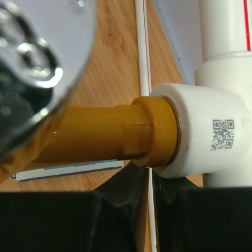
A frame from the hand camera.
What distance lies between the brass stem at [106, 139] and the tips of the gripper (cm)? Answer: Something like 7.9 cm.
